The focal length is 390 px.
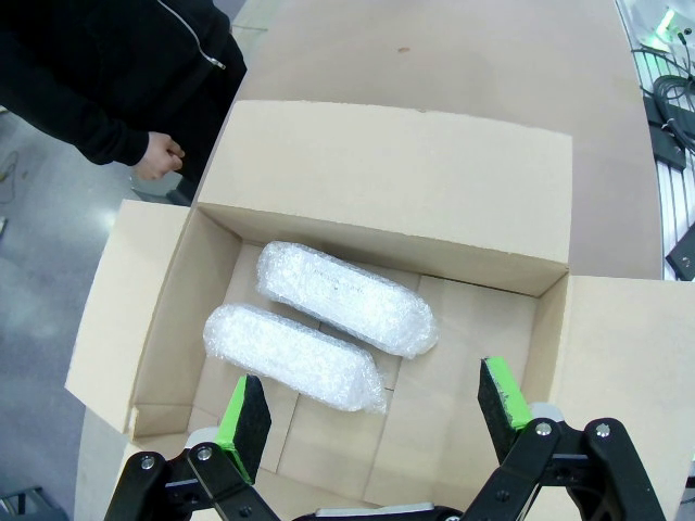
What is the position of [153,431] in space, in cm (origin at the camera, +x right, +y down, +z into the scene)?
(-20.3, 17.5, 35.4)

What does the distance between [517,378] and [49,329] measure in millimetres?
2195

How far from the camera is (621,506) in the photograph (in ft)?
0.189

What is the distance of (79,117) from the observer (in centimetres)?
50.9

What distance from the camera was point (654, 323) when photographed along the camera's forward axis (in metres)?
0.226

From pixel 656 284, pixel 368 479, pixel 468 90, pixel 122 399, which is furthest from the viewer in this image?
pixel 468 90

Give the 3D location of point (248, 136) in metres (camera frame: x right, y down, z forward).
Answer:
(-0.098, -0.128, 0.370)

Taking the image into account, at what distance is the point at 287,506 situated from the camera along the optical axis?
0.318 metres

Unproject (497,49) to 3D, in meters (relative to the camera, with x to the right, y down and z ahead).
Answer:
(0.215, -0.306, 0.471)

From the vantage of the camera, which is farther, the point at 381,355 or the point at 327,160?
the point at 381,355

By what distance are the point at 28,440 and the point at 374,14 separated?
2456 mm

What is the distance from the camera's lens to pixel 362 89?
0.496 metres

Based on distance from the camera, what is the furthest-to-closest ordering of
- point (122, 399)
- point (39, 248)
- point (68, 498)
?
1. point (39, 248)
2. point (68, 498)
3. point (122, 399)

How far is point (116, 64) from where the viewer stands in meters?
0.510

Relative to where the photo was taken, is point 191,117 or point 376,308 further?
point 191,117

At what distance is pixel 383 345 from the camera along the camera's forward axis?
322 millimetres

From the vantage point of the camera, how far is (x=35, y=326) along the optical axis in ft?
5.531

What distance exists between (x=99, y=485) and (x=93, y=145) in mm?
1604

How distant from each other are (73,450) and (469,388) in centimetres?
195.5

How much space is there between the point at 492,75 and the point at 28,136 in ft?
11.057

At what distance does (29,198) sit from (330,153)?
2732 millimetres

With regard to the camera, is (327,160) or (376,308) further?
(327,160)

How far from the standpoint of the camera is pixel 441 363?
37.0 centimetres
